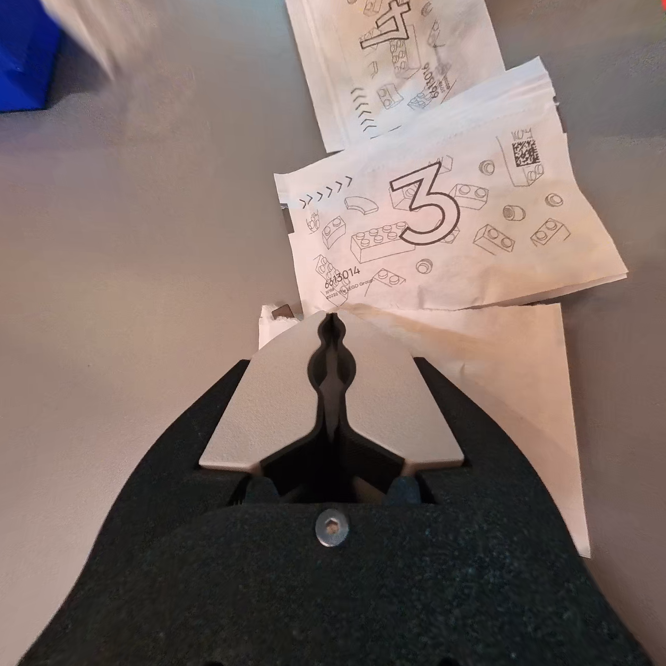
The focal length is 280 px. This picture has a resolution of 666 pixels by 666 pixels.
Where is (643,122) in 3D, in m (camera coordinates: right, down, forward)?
(0.170, -0.115, 0.153)

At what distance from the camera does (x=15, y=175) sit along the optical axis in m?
0.183

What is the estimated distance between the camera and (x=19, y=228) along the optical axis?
17.6 centimetres

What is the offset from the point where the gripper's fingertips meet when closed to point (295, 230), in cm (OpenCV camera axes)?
(-2.1, -5.0, 1.4)

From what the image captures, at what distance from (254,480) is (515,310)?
0.125 meters

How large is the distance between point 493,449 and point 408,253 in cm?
9.7

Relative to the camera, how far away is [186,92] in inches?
7.20

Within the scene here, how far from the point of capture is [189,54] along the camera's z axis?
18.8 centimetres

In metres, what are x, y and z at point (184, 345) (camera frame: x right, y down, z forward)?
(-0.082, 0.007, 0.153)

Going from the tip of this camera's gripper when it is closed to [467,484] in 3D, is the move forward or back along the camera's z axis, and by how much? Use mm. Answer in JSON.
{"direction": "back", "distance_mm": 85}

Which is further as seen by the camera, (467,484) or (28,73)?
(28,73)

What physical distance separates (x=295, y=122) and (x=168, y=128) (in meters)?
0.083

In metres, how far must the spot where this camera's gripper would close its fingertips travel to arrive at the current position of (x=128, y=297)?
0.119

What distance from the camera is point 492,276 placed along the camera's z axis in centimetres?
12.7

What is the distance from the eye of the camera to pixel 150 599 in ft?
0.138

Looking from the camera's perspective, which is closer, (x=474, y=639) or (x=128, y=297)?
(x=474, y=639)

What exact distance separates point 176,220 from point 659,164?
268 mm

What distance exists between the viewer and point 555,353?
4.75 inches

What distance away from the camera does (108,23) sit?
19.9cm

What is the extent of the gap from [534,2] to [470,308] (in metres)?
0.206

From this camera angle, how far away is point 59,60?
19.7cm

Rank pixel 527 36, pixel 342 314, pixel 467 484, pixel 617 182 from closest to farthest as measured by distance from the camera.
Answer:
pixel 467 484 → pixel 342 314 → pixel 617 182 → pixel 527 36

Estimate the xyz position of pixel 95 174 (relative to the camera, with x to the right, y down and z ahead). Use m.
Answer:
(-0.151, -0.101, 0.178)

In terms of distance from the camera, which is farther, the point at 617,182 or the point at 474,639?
the point at 617,182

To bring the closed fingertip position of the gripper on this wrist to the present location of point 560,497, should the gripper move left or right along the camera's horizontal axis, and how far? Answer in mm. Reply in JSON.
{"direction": "right", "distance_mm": 93}

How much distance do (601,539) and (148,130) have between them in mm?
328

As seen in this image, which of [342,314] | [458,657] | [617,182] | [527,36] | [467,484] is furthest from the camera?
[527,36]
